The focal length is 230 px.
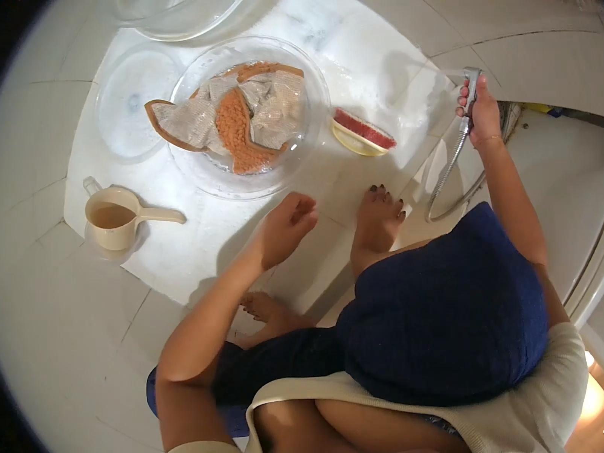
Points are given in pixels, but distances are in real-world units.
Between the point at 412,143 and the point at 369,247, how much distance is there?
0.844 ft

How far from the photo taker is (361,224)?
18.38 inches

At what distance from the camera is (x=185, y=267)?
1.865ft

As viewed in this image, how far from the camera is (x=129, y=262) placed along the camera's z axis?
562mm

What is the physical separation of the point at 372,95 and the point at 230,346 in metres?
0.58

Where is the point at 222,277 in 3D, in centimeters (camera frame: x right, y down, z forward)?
(-9.6, 6.0, 26.3)

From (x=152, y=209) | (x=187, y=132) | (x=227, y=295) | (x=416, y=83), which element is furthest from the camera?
(x=152, y=209)

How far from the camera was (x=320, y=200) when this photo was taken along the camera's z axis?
0.50 metres

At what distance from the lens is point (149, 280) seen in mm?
592

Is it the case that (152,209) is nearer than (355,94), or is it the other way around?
(355,94)

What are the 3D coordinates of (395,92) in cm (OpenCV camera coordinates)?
(19.5, -29.7, 41.6)

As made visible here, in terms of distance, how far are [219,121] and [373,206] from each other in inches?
13.55

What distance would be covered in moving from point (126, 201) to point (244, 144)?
0.36 metres

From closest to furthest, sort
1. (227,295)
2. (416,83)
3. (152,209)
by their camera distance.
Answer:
1. (227,295)
2. (416,83)
3. (152,209)

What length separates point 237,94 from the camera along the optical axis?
350 millimetres

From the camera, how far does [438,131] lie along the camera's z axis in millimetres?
448

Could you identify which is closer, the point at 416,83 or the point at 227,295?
the point at 227,295

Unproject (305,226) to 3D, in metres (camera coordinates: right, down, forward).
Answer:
(0.004, 0.000, 0.301)

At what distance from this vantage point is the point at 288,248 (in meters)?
0.29

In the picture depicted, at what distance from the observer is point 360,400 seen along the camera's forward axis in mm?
142

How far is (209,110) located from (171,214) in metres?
0.26

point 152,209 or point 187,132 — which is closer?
point 187,132

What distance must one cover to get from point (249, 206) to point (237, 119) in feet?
0.69
